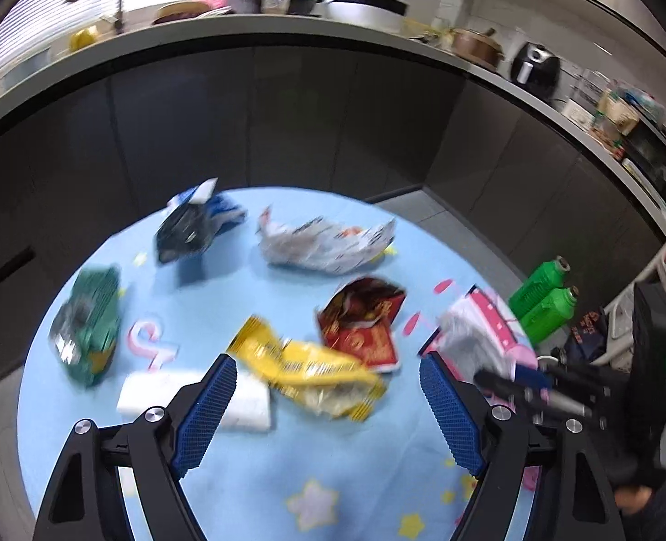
distance from camera to the round table near (257,471) (m):
0.154
Distance (the yellow wrapper near (311,373), the white tissue near (154,392)) (m):
0.119
camera range to the yellow wrapper near (311,373) (m):
0.182
the spot at (141,369) z-depth (m):
0.181
